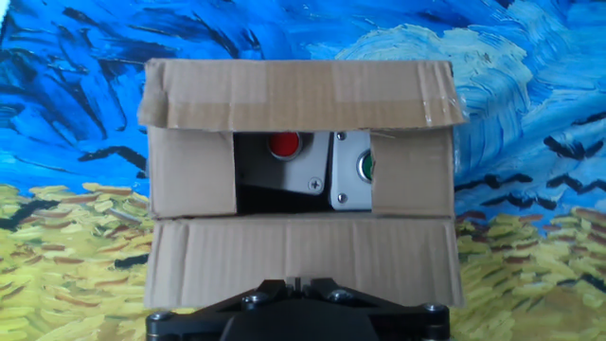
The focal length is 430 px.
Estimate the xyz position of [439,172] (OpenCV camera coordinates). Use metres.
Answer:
(0.091, 0.004, 0.292)

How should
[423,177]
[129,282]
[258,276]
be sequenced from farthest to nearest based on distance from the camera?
[129,282], [423,177], [258,276]

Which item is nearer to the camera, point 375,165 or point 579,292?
point 375,165

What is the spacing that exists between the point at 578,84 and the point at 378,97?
28.5 cm

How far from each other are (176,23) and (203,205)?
0.241 m

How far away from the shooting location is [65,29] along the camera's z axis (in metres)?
0.435

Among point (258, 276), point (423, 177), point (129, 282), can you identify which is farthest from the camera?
point (129, 282)

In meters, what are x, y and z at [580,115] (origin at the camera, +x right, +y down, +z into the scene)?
(0.282, -0.053, 0.440)

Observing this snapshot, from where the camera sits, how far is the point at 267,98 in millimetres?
284

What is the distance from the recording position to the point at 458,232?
429 millimetres

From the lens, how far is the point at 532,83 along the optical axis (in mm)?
441

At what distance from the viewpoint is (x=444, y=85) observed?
0.937 feet

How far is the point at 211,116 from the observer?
0.911 feet

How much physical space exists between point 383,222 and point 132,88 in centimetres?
29.6

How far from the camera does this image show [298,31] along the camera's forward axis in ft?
1.445

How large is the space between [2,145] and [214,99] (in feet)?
0.921

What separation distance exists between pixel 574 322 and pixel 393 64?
1.093ft

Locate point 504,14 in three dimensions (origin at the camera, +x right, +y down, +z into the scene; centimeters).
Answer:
(20.6, -15.8, 44.7)

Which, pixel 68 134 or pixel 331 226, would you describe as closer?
pixel 331 226

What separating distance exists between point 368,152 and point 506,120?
0.181 meters

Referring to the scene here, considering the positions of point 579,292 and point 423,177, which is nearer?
point 423,177

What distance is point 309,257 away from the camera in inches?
10.64

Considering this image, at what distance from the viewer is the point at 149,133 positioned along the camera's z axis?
286 millimetres
